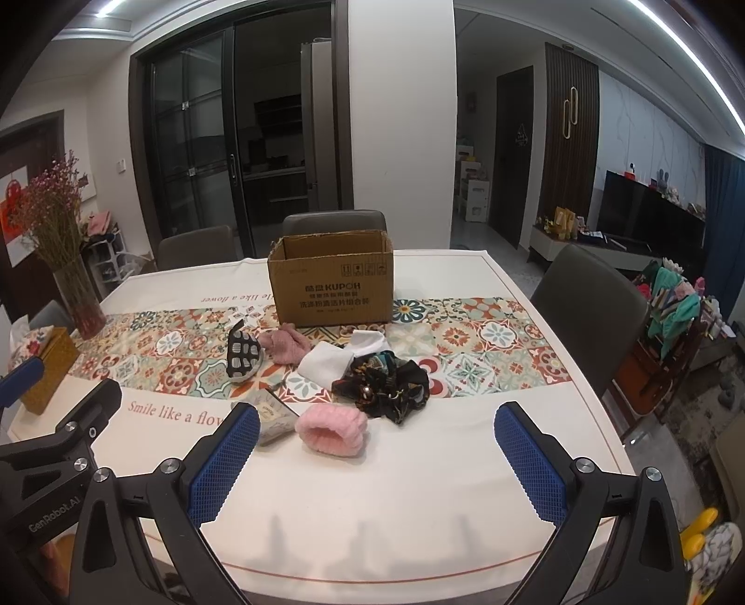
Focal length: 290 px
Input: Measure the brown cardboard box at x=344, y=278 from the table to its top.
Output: Its top is 15.2 cm up.
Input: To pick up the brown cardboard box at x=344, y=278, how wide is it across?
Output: It measures about 22.5 cm.
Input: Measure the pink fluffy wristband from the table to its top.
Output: Its top is 6.0 cm up.
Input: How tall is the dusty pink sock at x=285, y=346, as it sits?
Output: I'd say 4.6 cm.
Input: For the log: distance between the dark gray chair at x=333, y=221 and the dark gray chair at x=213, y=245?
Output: My estimate is 45.2 cm.
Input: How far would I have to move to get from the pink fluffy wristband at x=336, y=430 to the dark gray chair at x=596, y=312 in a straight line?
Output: Around 62.4 cm.
